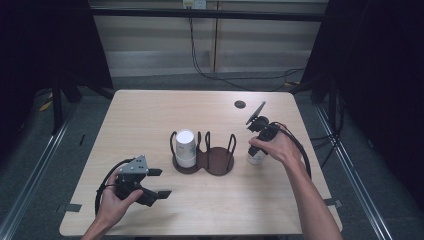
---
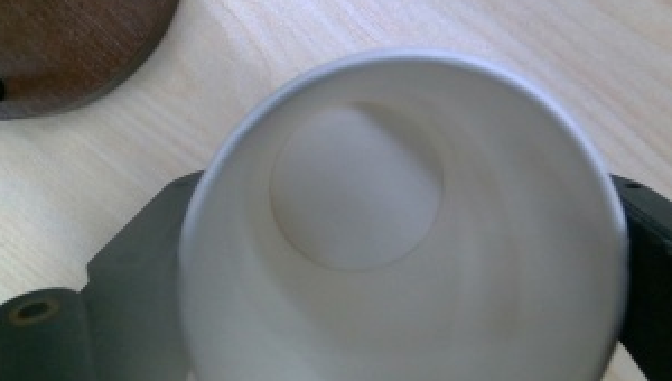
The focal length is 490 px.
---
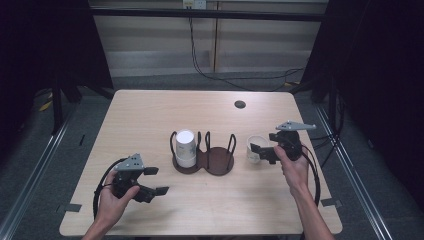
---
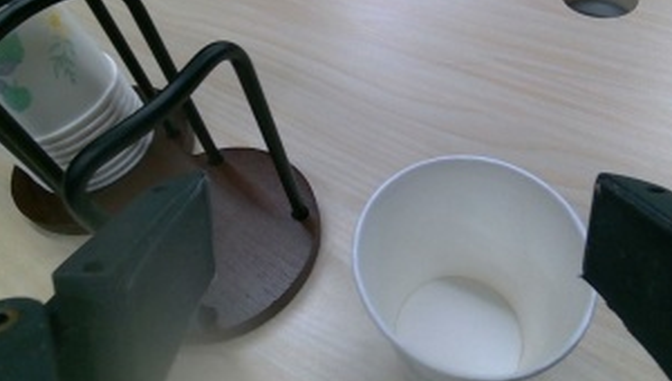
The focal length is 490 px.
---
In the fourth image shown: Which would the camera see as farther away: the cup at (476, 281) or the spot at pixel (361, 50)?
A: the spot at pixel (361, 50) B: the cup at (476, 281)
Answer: A
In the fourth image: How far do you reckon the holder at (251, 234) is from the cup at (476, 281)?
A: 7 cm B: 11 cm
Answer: B
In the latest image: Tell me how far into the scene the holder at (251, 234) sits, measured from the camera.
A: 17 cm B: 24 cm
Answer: B
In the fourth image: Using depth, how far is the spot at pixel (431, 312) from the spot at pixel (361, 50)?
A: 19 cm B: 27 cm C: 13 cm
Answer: A
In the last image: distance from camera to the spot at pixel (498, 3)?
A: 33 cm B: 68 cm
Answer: A
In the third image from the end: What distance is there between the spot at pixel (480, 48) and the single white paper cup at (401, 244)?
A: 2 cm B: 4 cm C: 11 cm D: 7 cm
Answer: D
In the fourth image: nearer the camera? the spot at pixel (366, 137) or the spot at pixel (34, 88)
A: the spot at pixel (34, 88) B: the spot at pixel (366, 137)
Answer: A
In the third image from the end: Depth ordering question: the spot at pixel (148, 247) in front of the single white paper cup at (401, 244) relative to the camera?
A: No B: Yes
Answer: B
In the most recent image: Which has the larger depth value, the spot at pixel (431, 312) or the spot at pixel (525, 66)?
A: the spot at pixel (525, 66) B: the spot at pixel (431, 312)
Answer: A
